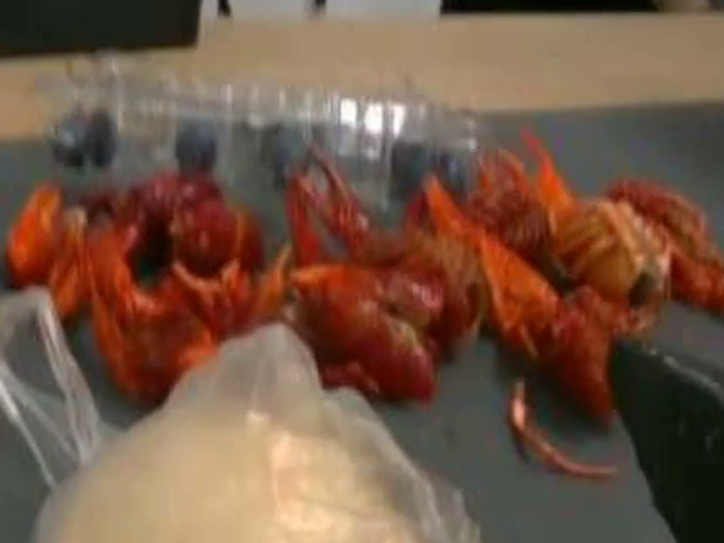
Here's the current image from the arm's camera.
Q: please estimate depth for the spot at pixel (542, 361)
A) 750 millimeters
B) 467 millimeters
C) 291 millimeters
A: C
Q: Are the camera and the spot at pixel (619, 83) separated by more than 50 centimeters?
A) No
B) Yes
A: B
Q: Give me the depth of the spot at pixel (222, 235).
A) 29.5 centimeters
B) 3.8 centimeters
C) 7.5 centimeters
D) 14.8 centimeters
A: A
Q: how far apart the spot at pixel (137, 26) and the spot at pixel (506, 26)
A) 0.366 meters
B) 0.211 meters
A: A
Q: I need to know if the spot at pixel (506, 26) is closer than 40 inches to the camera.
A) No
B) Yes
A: B
